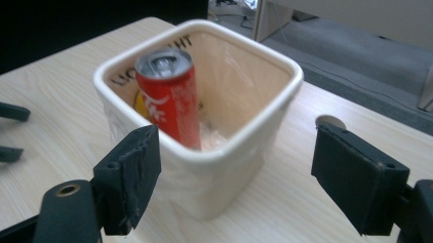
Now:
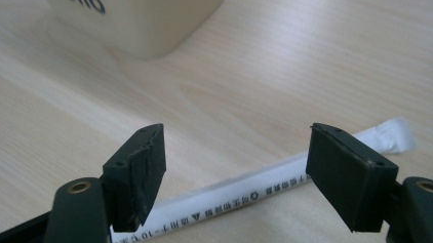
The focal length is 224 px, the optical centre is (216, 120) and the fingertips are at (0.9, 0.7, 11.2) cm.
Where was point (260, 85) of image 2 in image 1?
out of view
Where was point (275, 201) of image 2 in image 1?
out of view
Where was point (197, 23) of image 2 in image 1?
[241, 189]
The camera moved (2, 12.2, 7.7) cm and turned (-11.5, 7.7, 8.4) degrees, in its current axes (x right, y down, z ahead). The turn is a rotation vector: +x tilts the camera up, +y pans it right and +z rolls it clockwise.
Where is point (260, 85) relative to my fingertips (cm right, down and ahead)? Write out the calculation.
Same point in image 1: out of view, so can't triangulate
Depth ≈ 19.2 cm
Right of the camera = (x - centre x) × depth / focal length = (260 - 216) × 19.2 / 224 = 3.8 cm
Down from the camera = (y - centre y) × depth / focal length = (85 - 120) × 19.2 / 224 = -3.0 cm
Offset = (right, down, depth) - fingertips = (3.8, -3.0, 19.2) - (0.9, 0.7, 11.2) = (2.9, -3.7, 8.0) cm
Between the fingers? no
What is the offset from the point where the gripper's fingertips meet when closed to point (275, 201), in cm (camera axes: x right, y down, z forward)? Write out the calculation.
Same point in image 1: out of view, so can't triangulate
Depth ≈ 14.4 cm
Right of the camera = (x - centre x) × depth / focal length = (275 - 216) × 14.4 / 224 = 3.8 cm
Down from the camera = (y - centre y) × depth / focal length = (201 - 120) × 14.4 / 224 = 5.2 cm
Offset = (right, down, depth) - fingertips = (3.8, 5.2, 14.4) - (0.9, 0.7, 11.2) = (2.9, 4.5, 3.2) cm
Between the fingers? no
